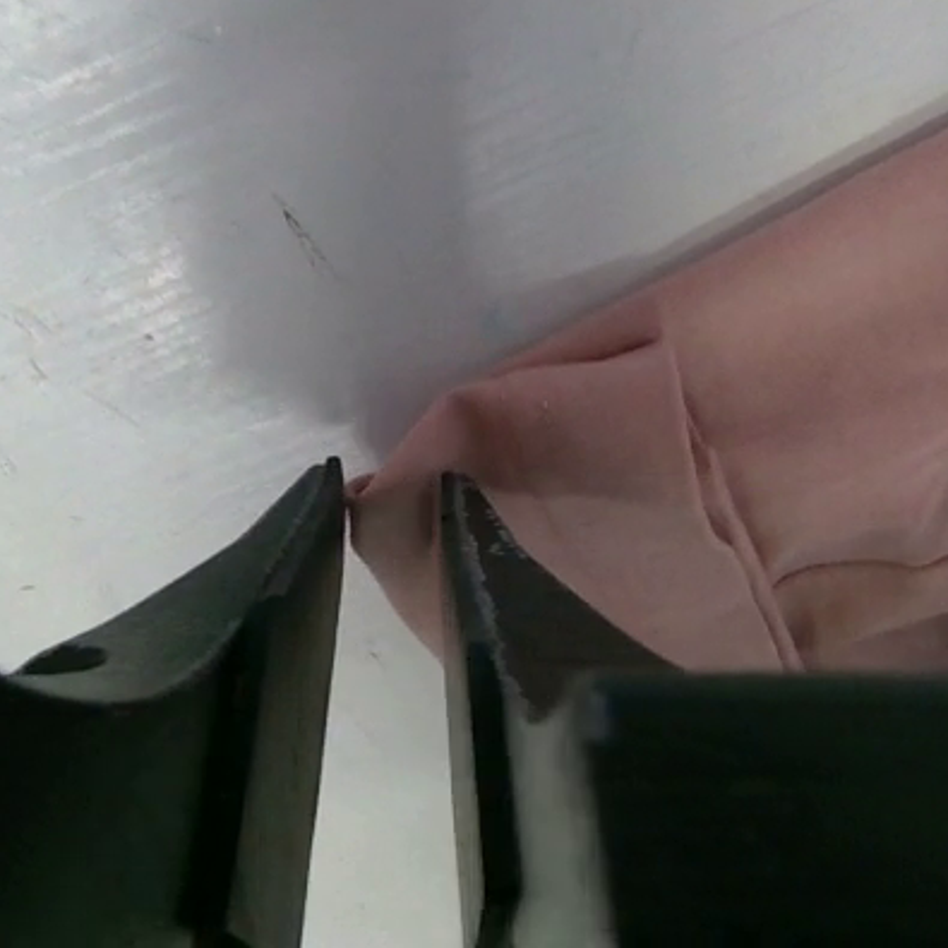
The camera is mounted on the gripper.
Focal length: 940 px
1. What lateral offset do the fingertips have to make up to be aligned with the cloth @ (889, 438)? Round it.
3 in right
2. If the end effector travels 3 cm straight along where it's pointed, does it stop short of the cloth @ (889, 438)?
no
